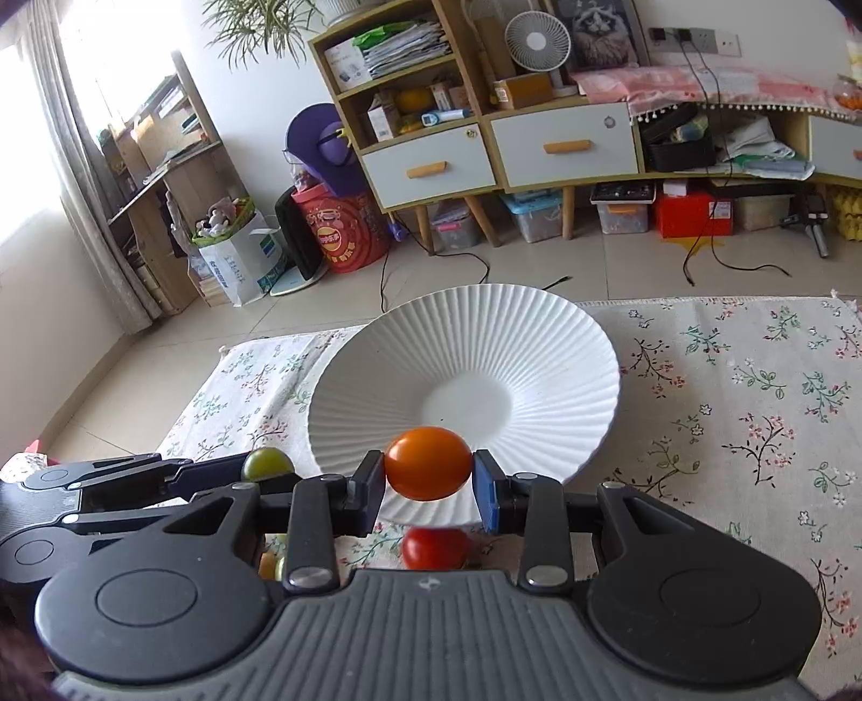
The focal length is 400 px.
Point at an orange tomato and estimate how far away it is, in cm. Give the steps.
Position in the image: (429, 461)
Endpoints: (428, 426), (428, 500)
Size in pixels = 500 − 426 = 74 px
True size ≈ 2.7 cm
Distance = focal length × true size ÷ size in pixels = 400 × 2.7 ÷ 74 = 14.6 cm
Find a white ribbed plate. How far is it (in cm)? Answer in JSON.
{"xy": [507, 366], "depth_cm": 29.2}
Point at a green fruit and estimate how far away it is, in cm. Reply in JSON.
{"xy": [264, 463], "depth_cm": 17.0}
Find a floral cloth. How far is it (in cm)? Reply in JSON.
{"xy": [737, 424], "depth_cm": 19.6}
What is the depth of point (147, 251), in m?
1.702
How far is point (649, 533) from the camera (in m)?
0.072
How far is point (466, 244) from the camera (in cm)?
120.3
